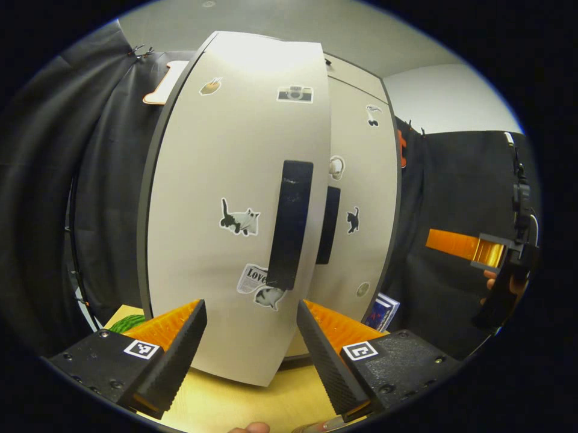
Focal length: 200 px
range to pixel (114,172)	45 cm.
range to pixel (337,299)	35 cm.
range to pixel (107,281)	45 cm.
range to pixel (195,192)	23 cm.
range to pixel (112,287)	47 cm.
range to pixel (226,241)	24 cm.
